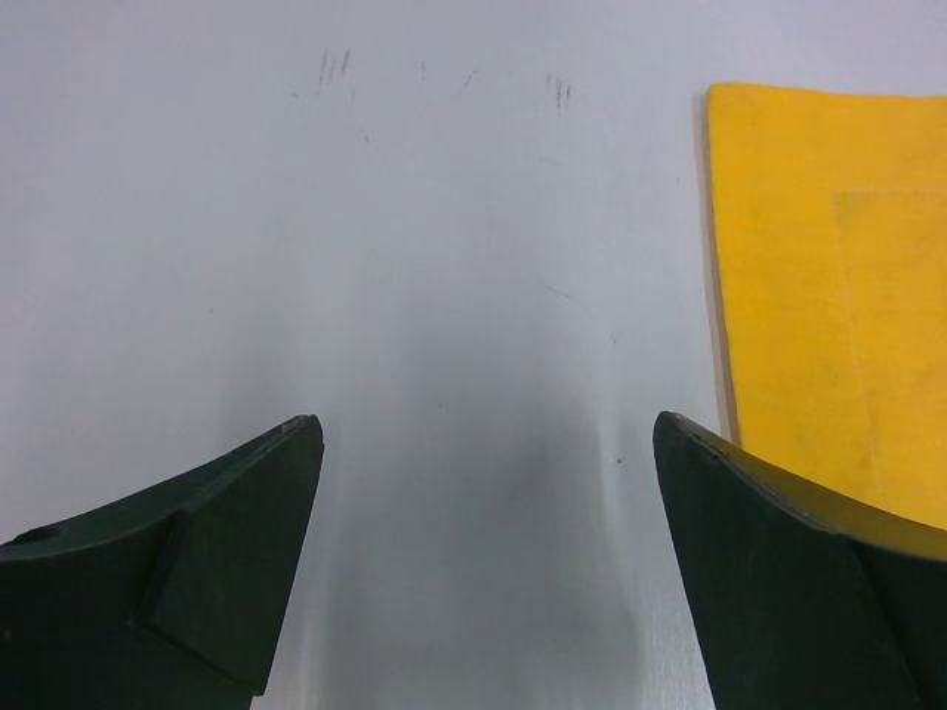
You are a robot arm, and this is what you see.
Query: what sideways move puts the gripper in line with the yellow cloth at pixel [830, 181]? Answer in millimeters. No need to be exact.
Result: I need to move sideways to line up with the yellow cloth, and the move is 128 mm right.
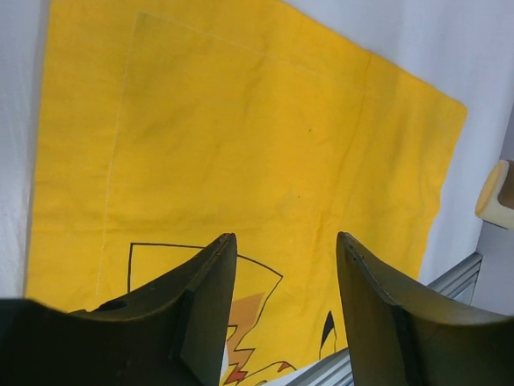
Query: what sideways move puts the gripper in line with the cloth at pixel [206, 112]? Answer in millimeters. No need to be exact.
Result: I need to move sideways to line up with the cloth at pixel [206, 112], and the move is 59 mm left.
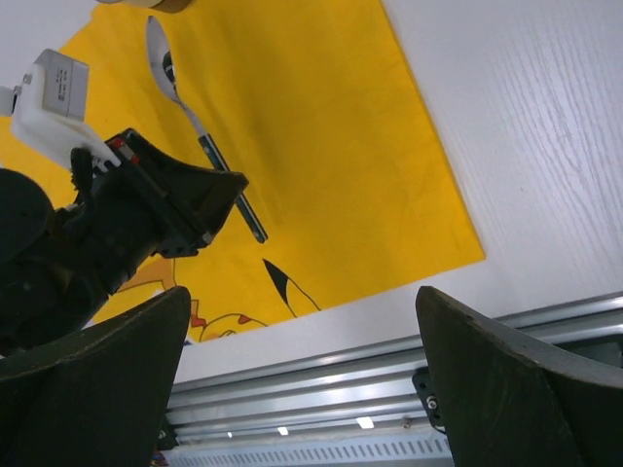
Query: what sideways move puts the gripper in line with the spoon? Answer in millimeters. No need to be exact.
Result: I need to move sideways to line up with the spoon, and the move is 128 mm left.
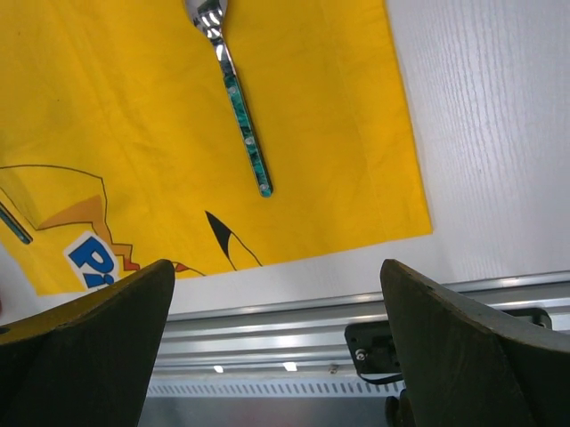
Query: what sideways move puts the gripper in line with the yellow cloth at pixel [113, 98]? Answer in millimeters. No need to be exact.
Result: I need to move sideways to line up with the yellow cloth, and the move is 164 mm left.
